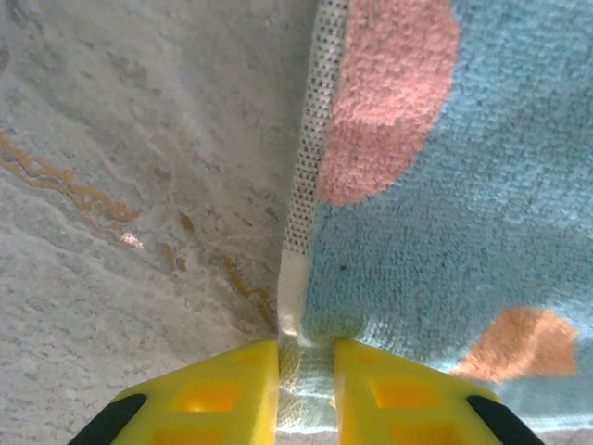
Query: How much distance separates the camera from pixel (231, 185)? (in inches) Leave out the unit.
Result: 3.2
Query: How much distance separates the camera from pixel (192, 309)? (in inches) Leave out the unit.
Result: 3.6
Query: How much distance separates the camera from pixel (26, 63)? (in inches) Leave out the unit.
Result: 2.7
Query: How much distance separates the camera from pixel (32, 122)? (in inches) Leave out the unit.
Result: 2.8
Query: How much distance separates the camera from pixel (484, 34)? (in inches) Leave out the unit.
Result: 2.9
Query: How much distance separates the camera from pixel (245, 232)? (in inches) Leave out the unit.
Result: 3.4
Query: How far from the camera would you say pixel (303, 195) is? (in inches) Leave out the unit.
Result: 3.2
